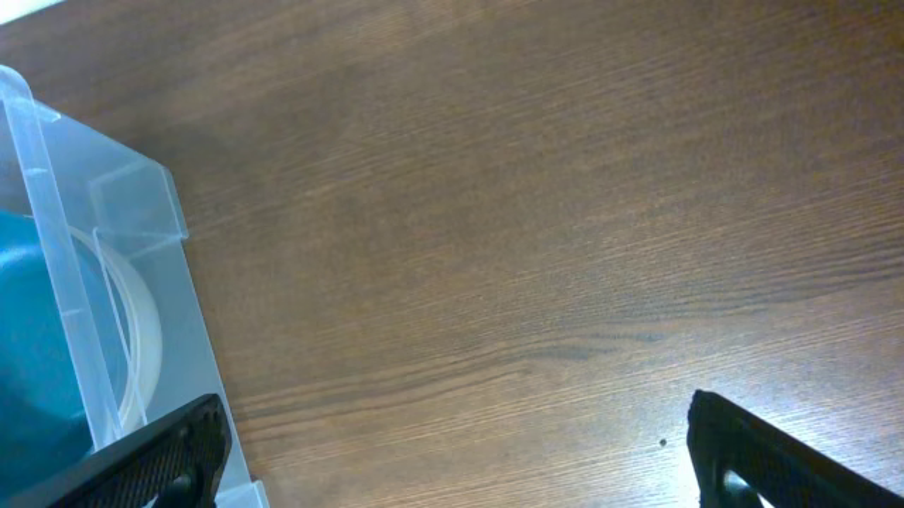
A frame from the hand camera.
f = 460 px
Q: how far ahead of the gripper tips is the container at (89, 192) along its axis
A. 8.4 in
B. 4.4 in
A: A
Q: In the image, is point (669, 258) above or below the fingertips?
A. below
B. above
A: B
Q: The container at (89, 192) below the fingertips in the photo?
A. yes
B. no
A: B
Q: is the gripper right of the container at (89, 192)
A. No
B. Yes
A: B
